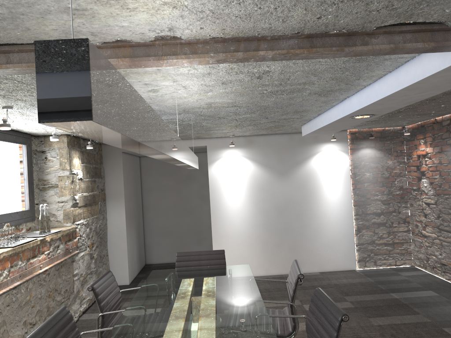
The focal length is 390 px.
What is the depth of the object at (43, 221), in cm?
391.2
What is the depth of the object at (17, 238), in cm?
349.9
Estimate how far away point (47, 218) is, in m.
3.968
